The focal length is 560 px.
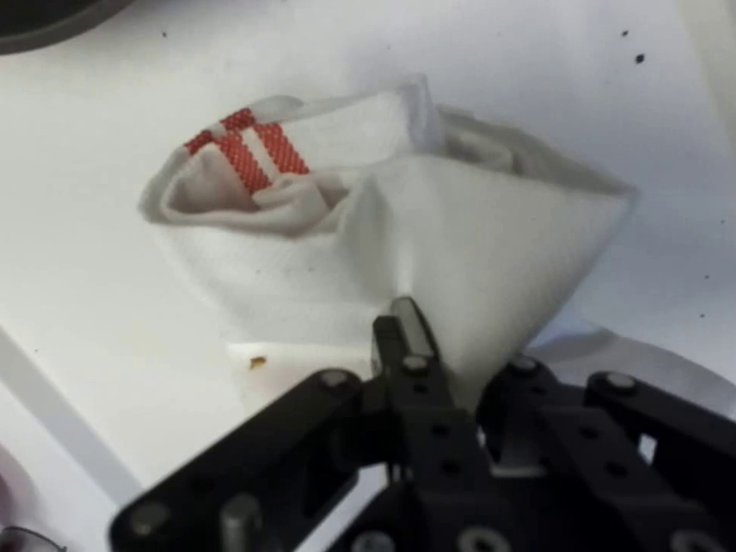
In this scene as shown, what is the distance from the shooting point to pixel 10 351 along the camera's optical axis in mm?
366

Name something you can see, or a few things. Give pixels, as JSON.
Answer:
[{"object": "bunched white towel", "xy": [420, 222]}]

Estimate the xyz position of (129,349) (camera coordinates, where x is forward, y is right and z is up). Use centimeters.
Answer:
(34.8, -15.2, -4.7)

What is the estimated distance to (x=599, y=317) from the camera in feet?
0.874

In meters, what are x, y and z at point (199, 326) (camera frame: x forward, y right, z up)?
(0.325, -0.099, -0.030)

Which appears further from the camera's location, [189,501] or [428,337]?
[428,337]

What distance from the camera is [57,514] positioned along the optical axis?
0.477 m

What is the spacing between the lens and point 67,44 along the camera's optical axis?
0.252m

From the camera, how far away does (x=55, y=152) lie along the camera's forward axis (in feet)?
0.931

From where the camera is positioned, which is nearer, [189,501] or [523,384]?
[189,501]

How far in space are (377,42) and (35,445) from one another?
402 mm

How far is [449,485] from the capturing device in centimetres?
8.6

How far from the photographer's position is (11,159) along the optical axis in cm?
29.2

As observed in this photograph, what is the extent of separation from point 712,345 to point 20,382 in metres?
0.407

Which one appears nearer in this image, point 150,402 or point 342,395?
point 342,395

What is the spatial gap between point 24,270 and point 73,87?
0.131 meters

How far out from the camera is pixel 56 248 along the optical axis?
31.8cm
